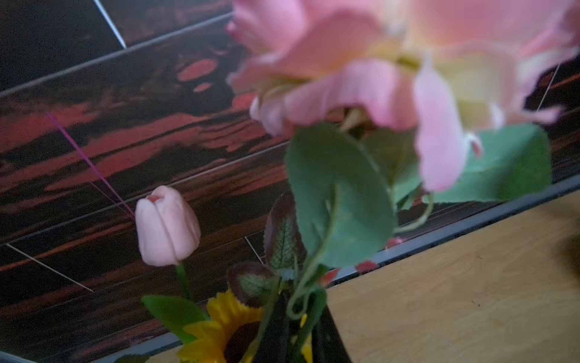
Question: Camera-to-point at (179, 162) range in centimetres?
Answer: About 21.2 cm.

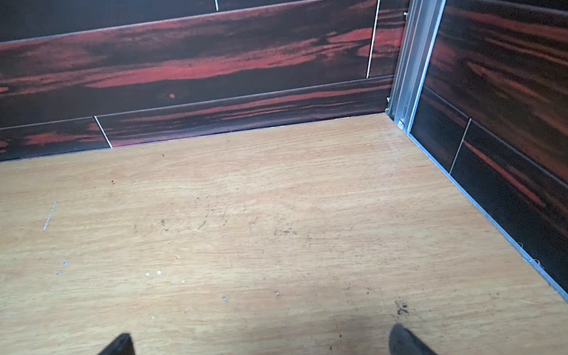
Question: Camera-to-point at (424, 35) range in centimetres?
Answer: About 41.6 cm.

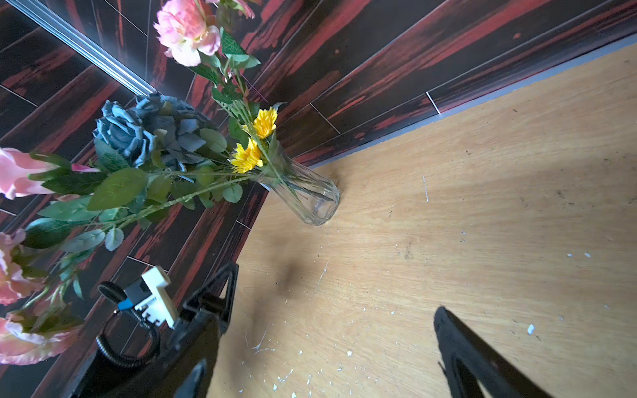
Question: Camera-to-point at (320, 128) range in centimetres?
Answer: About 57.6 cm.

